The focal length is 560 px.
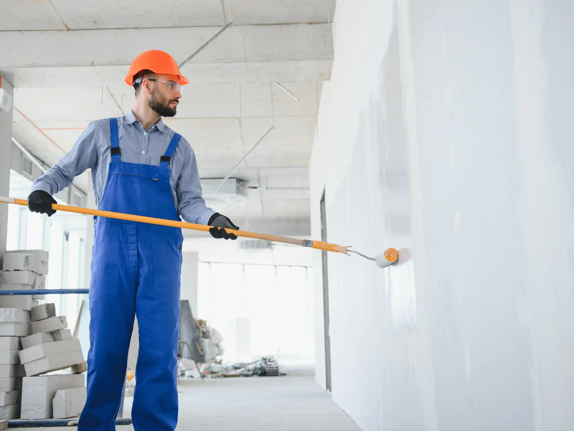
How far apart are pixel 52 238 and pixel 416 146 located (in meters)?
9.05

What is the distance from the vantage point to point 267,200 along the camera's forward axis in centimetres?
939

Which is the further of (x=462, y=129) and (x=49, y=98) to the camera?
(x=49, y=98)

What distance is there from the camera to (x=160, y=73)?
6.96ft

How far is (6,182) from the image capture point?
4021 mm

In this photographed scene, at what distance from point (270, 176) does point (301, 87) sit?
300 cm

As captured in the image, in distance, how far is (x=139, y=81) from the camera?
2.16 metres

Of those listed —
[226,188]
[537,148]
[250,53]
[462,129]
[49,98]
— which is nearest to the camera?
[537,148]

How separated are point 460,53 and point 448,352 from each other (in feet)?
2.26

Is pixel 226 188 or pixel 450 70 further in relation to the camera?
pixel 226 188

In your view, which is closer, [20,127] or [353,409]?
[353,409]

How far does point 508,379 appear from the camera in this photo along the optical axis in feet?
3.43

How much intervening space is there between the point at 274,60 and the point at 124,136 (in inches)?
85.0

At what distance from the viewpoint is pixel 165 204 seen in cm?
201

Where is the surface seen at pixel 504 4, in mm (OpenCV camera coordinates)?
(414, -400, 1061)

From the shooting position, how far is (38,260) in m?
4.00

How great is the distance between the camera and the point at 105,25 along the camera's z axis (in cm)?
402

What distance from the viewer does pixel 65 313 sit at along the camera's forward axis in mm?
10238

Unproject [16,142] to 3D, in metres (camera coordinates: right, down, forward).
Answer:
(-3.13, -0.85, 6.54)

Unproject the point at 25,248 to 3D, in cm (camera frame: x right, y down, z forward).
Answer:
(-384, 48, 829)

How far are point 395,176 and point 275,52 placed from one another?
246cm

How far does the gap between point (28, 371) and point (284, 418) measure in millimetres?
1629

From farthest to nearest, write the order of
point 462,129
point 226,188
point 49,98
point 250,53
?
point 226,188 > point 49,98 > point 250,53 > point 462,129
